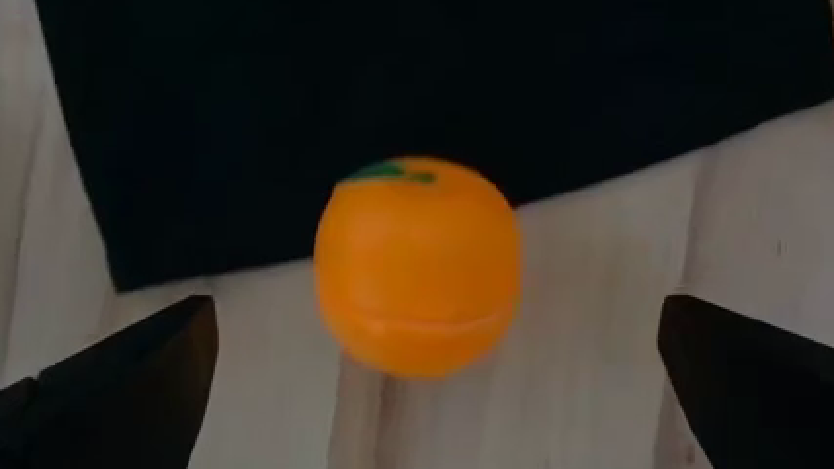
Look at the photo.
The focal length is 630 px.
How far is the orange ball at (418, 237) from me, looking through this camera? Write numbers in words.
fourteen centimetres
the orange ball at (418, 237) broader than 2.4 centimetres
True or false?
true
